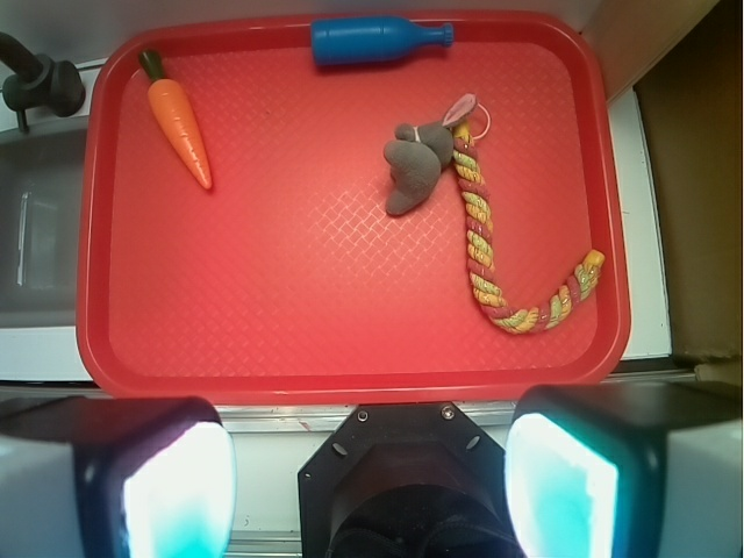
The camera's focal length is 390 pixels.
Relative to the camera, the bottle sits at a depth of 28 centimeters.
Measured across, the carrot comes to 3 centimeters.
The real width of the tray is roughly 26 centimeters.
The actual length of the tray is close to 41 centimeters.
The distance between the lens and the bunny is 25 centimeters.
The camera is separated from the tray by 29 centimeters.
